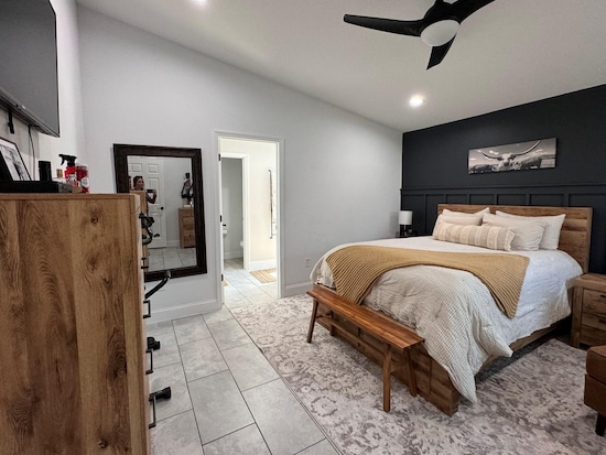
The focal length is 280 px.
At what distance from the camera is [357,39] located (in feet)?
7.83

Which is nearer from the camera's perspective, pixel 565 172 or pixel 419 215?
pixel 565 172

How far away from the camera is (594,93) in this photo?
2.67 meters

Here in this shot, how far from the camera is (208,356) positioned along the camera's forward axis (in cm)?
248

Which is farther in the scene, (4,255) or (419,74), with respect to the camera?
(419,74)

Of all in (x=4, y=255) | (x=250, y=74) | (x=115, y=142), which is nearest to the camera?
(x=4, y=255)

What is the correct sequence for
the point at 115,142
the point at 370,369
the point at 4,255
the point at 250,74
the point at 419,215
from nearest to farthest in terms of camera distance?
the point at 4,255
the point at 370,369
the point at 115,142
the point at 250,74
the point at 419,215

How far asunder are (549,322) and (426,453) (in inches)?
67.8

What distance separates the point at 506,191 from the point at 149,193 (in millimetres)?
4167

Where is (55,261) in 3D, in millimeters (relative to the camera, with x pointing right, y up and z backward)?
(-785, -105, -908)

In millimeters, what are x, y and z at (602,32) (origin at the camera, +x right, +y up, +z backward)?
(2205, 1441, -1974)

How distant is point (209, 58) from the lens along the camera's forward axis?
122 inches

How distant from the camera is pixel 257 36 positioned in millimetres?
2570

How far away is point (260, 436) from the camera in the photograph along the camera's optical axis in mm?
1661

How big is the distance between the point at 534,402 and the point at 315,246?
269 cm

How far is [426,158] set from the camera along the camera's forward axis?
14.3 feet

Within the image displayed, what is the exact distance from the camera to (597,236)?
2767 mm

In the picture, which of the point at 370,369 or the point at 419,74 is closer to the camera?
the point at 370,369

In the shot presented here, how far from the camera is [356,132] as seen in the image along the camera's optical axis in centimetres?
418

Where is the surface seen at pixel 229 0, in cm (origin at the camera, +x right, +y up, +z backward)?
(-58, 179, -213)

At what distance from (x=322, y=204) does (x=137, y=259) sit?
316cm

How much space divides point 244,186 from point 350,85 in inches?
101

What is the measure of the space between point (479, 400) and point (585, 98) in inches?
121
